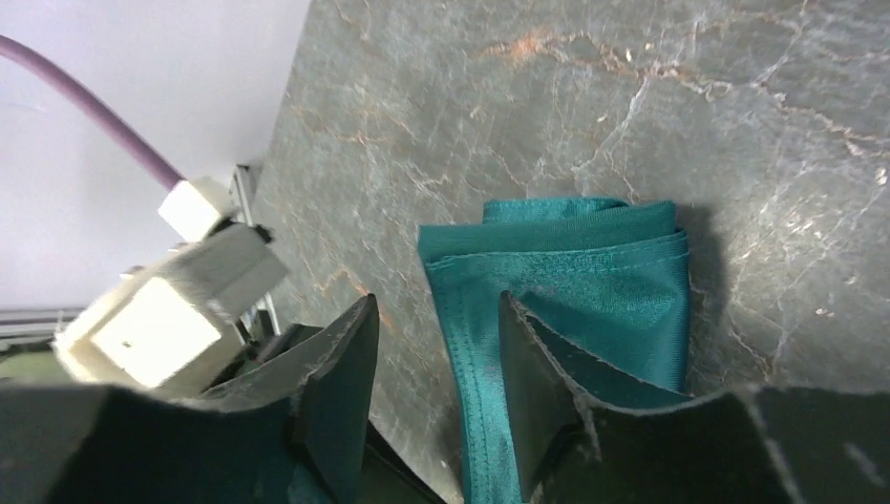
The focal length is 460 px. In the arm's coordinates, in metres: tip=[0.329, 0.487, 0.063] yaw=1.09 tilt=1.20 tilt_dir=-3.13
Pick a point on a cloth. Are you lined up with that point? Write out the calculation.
Cloth: pixel (585, 254)
Going straight down, the gripper lands at: (469, 303)
Gap right in the image ≈ 0.041 m
Gap up in the image ≈ 0.016 m
Image right, in the arm's axes = (cos(yaw), sin(yaw)) = (cos(1.09), sin(1.09)) = (0.462, 0.887)
Image up, in the arm's axes = (-sin(yaw), cos(yaw)) = (-0.887, 0.462)
Move = gap right × image right + gap up × image up = 0.041 × (0.462, 0.887) + 0.016 × (-0.887, 0.462) = (0.005, 0.044) m
Goal = tip + move = (0.329, 0.487) + (0.005, 0.044) = (0.334, 0.531) m
Length of the move = √(0.005² + 0.044²) = 0.044 m
Lined up (within 0.02 m)? 0.044 ≥ 0.02, so no
